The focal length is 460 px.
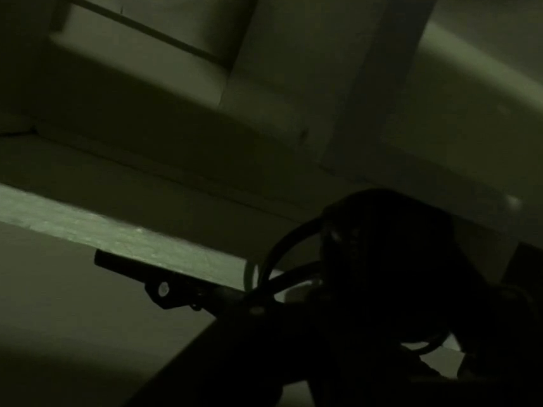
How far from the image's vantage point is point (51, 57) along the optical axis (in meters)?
0.482

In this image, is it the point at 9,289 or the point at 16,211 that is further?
the point at 9,289

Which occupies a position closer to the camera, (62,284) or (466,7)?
(466,7)

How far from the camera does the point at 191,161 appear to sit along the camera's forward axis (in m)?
0.516

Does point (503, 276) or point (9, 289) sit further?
point (9, 289)

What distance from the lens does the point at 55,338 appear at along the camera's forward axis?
1.838 ft

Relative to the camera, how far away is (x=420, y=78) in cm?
54.2

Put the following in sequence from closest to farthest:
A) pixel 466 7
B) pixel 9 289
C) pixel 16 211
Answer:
pixel 16 211 < pixel 466 7 < pixel 9 289

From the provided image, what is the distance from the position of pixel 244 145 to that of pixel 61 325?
29.9 cm

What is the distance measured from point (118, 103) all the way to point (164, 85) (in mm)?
51

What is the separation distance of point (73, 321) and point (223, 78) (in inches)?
12.97

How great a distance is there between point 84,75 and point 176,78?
89mm

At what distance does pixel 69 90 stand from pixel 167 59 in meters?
0.102

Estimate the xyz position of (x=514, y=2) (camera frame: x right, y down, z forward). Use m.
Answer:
(0.212, -0.176, 0.394)

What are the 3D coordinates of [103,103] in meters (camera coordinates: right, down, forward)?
(-0.171, -0.103, 0.495)

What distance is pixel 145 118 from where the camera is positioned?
0.502m

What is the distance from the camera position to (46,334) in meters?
0.558

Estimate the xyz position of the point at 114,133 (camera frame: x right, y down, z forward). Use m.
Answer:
(-0.162, -0.073, 0.501)

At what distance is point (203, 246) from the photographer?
10.61 inches

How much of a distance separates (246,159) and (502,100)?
0.327 metres

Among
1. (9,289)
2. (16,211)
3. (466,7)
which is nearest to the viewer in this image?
(16,211)

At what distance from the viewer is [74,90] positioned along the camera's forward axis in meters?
0.489

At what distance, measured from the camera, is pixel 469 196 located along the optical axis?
0.148 m
